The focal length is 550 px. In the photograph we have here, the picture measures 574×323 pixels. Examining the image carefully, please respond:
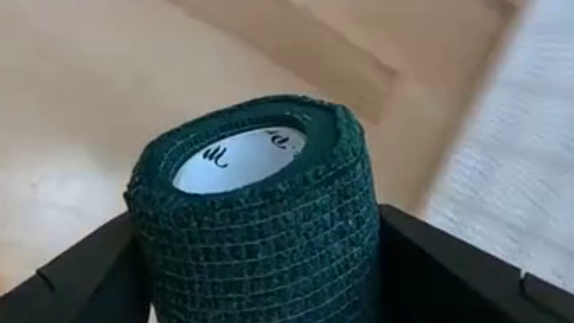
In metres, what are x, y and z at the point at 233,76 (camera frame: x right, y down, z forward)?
(-0.019, -0.030, 0.192)

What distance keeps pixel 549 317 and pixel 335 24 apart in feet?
0.50

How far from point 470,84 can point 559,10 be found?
45 mm

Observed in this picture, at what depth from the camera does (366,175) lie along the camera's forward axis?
91mm

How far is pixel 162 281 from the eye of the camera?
0.284 ft

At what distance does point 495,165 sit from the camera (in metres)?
0.23

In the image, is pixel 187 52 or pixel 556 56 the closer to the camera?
pixel 187 52

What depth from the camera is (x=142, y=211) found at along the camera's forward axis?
0.08m

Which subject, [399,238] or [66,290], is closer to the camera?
[66,290]

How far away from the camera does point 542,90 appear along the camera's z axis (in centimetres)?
22.7

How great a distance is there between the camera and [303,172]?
0.264ft

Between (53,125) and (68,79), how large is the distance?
16 mm

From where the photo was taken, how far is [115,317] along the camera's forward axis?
7.4 cm

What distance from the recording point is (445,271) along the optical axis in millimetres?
80

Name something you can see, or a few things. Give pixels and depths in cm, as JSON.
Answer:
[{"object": "dark green roll", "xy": [265, 263], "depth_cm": 8.1}]

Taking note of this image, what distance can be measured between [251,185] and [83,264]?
0.087 ft

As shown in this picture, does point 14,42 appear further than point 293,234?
Yes

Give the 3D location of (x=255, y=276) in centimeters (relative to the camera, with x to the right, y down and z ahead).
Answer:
(-0.5, 1.7, 8.1)
